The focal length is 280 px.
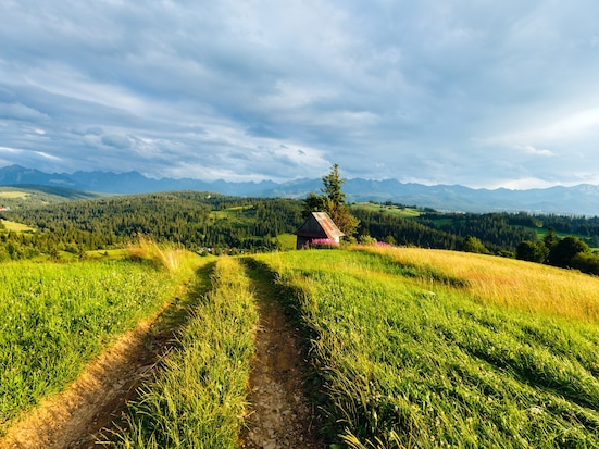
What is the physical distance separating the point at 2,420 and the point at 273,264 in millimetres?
12888

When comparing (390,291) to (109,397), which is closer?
(109,397)

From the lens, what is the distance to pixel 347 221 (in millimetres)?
56304

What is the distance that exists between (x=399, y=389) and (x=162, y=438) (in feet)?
11.0

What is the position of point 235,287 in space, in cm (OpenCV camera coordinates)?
(-251, 249, 1066)

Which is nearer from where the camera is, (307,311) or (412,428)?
(412,428)

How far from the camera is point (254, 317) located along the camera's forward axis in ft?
25.9

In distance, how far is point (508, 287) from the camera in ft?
34.8

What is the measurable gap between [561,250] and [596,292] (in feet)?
182

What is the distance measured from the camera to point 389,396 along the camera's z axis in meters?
3.94

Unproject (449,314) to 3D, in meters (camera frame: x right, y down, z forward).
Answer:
(4.12, 2.51, 7.67)

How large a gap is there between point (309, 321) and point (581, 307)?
28.5ft

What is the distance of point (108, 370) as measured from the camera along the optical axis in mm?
5630

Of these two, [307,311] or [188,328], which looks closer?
[188,328]

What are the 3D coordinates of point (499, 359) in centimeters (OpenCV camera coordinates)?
(387, 263, 541)

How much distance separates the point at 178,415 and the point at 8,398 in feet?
8.55

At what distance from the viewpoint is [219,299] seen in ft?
27.9

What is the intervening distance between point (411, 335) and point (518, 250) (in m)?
69.4

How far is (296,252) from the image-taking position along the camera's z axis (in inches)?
982

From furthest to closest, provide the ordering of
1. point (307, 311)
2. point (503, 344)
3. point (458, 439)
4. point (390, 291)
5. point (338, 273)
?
point (338, 273) → point (390, 291) → point (307, 311) → point (503, 344) → point (458, 439)

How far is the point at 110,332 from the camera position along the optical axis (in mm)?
6367

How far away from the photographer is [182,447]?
3287 mm

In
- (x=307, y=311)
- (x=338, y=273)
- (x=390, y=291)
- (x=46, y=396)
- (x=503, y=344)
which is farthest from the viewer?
(x=338, y=273)
